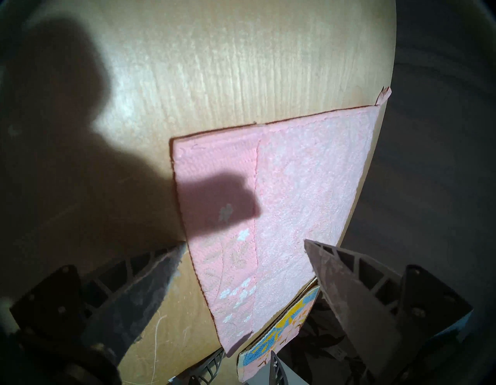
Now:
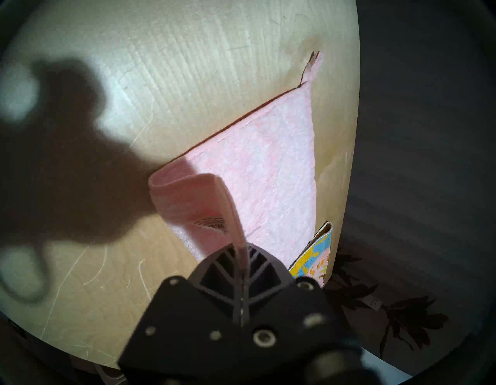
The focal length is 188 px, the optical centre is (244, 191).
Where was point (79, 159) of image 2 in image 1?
[139, 203]
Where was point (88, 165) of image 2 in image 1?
[148, 212]
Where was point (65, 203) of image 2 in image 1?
[102, 253]
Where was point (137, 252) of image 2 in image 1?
[162, 309]
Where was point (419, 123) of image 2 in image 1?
[408, 189]
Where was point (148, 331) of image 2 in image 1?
on the gripper
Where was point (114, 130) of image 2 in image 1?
[192, 176]
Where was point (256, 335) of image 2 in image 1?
on the gripper
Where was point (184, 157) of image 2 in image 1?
moved
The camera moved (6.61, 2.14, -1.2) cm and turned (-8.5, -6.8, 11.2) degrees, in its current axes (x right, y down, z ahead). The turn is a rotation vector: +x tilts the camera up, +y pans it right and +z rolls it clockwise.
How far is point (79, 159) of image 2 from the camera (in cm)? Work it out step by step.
In image 1: (139, 203)
Lens distortion: too large to triangulate
Estimated depth ~ 10.5 cm
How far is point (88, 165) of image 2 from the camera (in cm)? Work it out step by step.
In image 1: (148, 212)
Lens distortion: too large to triangulate
Estimated depth ~ 11.0 cm
